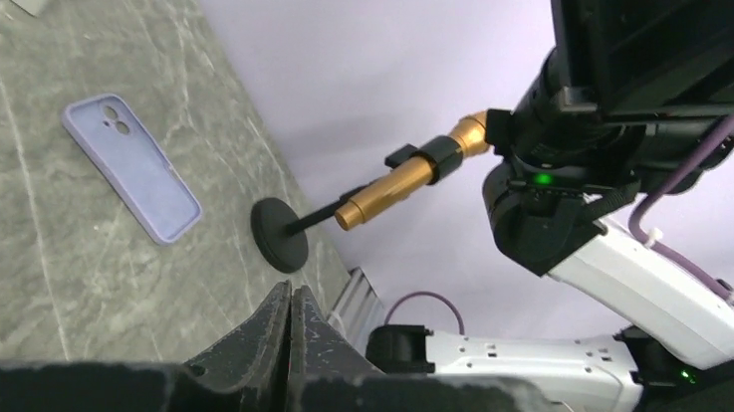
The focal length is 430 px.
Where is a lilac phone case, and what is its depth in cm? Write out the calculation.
Location: (102, 123)
Opposite edges: (84, 101), (185, 230)
Apparent size = √((185 − 84)² + (230 − 101)²) = 164 px
Real size ≈ 15.4 cm
Depth = focal length × real size / apparent size = 430 × 15.4 / 164 = 40.4 cm
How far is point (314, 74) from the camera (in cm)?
67.8
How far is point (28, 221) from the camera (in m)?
0.32
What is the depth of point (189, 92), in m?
0.56
